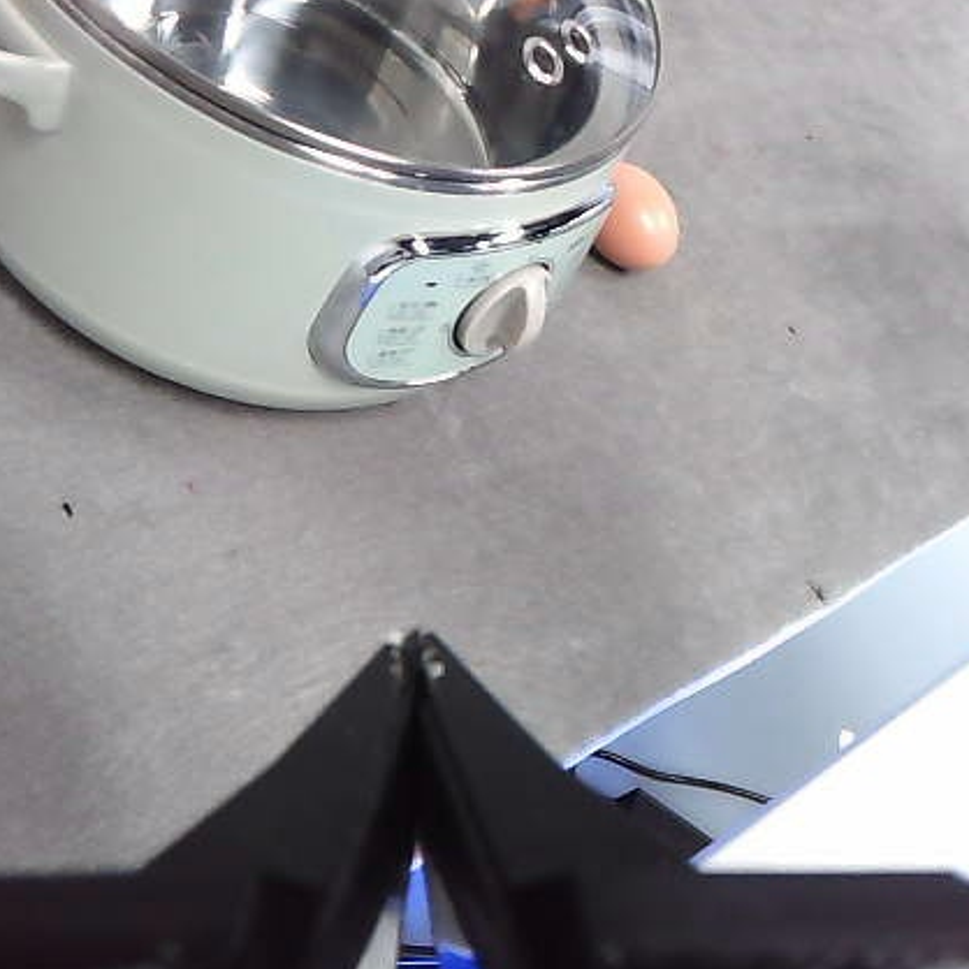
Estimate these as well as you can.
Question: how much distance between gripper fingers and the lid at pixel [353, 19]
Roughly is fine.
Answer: 40 cm.

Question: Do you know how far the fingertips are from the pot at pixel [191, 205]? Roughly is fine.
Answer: About 21 cm.

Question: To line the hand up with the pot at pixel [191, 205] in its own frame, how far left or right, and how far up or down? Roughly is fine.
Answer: The in-plane displacement from the gripper axis to the pot at pixel [191, 205] amounts to 6 cm to the left and 3 cm up.

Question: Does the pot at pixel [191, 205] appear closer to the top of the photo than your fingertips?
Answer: Yes.

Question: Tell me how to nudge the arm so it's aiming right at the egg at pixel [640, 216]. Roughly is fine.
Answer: Translate 11 cm to the right and 0 cm up.

